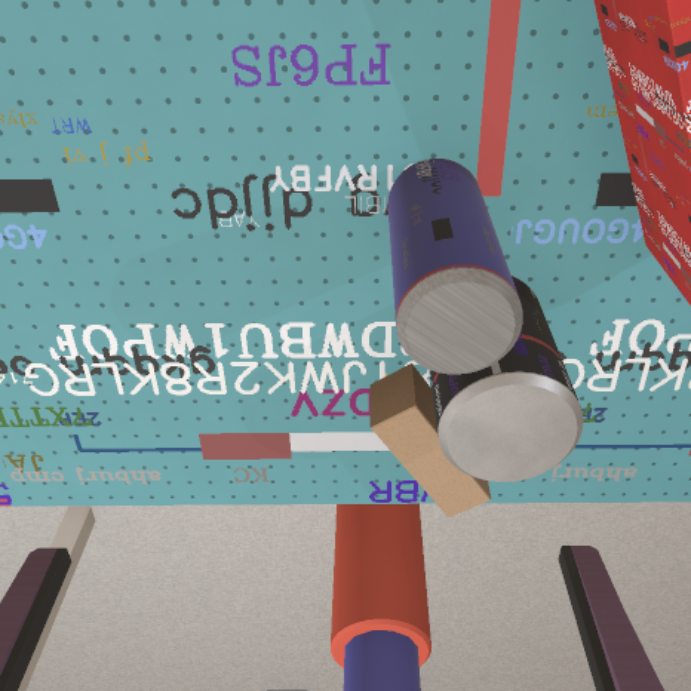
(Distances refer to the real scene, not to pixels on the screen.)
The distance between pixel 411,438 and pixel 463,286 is 7.3 inches.
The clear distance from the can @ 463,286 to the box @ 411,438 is 3.5 inches.
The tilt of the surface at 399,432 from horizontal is 0 degrees.
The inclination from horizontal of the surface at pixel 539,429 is 0 degrees.
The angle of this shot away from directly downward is 35 degrees.
